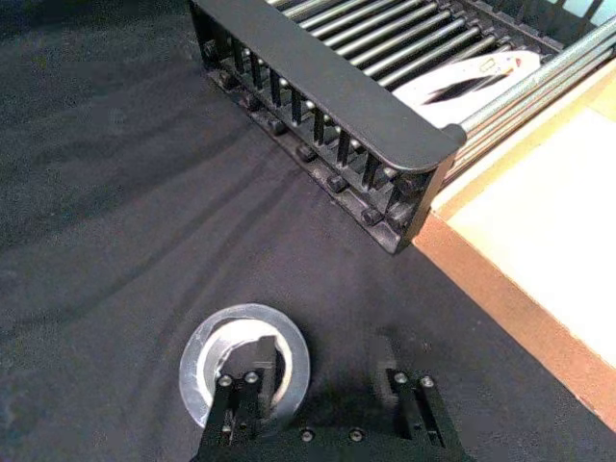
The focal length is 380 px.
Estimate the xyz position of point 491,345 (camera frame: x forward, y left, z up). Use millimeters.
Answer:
(199, -96, -57)

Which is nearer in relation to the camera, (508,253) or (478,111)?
(478,111)

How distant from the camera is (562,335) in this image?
169mm

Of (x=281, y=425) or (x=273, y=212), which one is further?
(x=273, y=212)

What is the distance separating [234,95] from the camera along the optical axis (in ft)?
0.964

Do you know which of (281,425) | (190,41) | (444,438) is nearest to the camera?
(444,438)

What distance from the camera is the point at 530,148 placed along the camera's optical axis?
254 mm

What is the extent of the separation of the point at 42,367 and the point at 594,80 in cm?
36.9

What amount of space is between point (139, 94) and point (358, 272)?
22.5 cm

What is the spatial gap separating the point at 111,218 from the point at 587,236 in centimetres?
29.7

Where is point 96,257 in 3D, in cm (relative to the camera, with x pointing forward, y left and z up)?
(22.6, 12.8, -1.2)

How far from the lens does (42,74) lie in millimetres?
311

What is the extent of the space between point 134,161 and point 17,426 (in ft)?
0.548

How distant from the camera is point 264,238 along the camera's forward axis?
0.762 ft

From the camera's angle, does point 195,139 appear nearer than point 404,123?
No

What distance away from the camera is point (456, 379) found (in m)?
0.191

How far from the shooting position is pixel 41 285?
0.711 ft

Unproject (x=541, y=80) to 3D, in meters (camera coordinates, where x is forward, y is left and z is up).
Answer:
(0.193, -0.119, 0.080)

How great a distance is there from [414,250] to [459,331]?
0.172 ft

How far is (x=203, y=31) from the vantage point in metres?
0.275

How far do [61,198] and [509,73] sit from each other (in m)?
0.302

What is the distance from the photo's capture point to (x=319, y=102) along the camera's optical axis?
0.551 ft

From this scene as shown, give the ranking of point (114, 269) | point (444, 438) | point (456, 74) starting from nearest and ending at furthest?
point (444, 438) → point (114, 269) → point (456, 74)
